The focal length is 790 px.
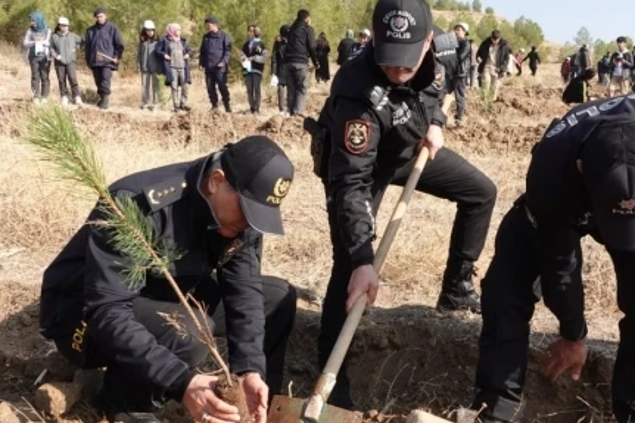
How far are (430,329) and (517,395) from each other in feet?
2.76

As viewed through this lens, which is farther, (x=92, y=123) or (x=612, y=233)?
(x=92, y=123)

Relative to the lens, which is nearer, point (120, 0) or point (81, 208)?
point (81, 208)

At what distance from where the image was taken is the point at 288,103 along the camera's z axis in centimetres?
1573

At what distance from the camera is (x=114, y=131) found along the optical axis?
1046 centimetres

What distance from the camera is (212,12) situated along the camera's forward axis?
2503 centimetres

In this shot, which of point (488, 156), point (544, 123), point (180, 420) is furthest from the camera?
point (544, 123)

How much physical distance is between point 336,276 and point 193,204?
2.71ft

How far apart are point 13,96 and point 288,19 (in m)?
12.3

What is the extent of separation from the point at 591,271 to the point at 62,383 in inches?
115

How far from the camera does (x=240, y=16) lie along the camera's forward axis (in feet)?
79.6

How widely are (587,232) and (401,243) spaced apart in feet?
7.92

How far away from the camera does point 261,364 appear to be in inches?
114

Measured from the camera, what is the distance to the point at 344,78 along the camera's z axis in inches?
127

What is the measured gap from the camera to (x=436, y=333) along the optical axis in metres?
3.75

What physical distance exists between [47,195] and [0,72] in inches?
636

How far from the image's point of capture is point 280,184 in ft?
8.35

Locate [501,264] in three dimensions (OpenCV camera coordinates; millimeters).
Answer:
(707, 204, 2974)

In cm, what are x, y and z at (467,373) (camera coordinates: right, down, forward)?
(71, 76, 366)

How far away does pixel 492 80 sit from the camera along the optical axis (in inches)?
683

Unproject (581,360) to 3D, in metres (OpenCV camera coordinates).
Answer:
(1.06, 0.60, 3.08)

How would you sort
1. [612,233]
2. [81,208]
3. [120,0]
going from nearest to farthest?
[612,233] < [81,208] < [120,0]

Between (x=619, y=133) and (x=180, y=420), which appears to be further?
(x=180, y=420)
